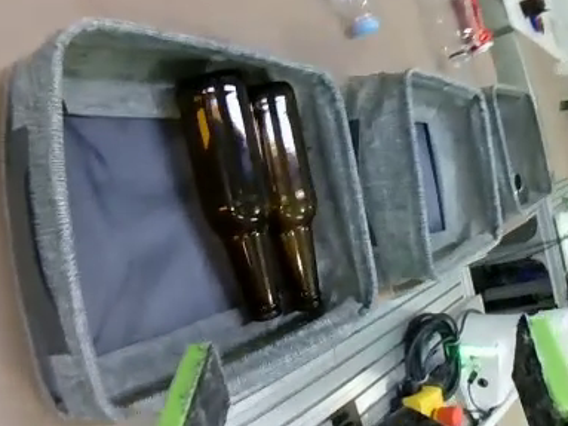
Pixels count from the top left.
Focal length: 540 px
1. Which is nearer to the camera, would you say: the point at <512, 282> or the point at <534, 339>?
point at <534, 339>
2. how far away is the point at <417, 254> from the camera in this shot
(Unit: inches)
19.9
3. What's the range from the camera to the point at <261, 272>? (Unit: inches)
16.4
